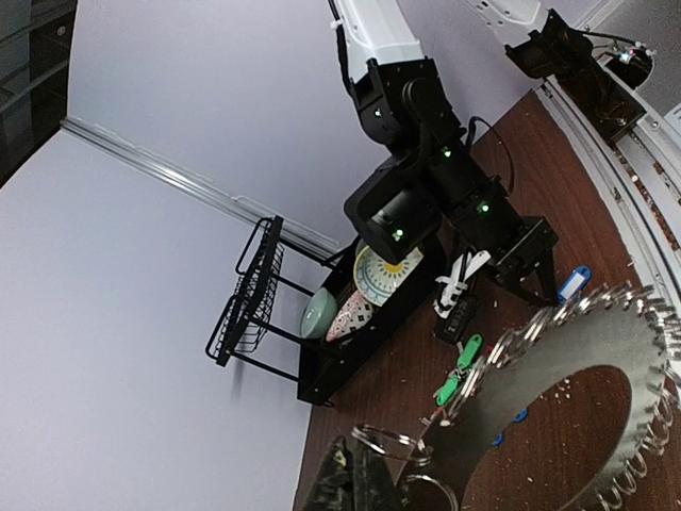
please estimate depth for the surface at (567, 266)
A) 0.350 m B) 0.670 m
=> A
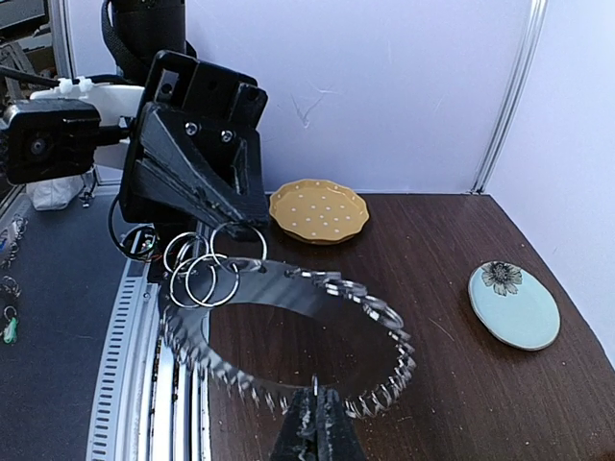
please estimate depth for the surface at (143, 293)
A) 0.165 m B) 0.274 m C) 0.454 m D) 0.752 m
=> C
